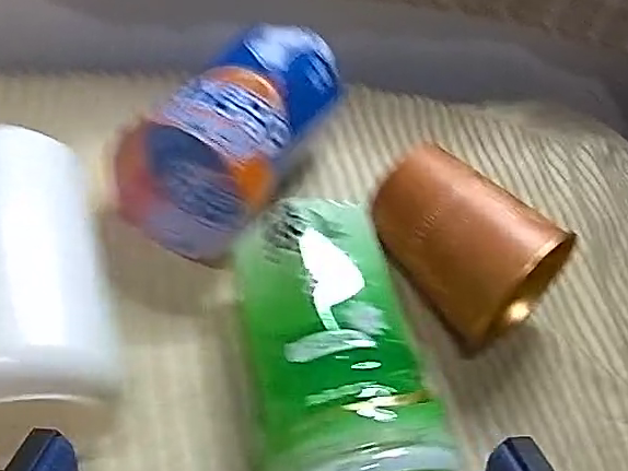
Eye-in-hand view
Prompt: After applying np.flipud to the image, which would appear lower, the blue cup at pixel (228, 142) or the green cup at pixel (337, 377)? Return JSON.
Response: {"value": "the blue cup"}

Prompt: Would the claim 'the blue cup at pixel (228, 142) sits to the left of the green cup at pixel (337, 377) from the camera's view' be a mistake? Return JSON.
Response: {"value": "no"}

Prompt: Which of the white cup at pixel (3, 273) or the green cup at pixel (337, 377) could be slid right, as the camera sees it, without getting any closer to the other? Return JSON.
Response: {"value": "the green cup"}

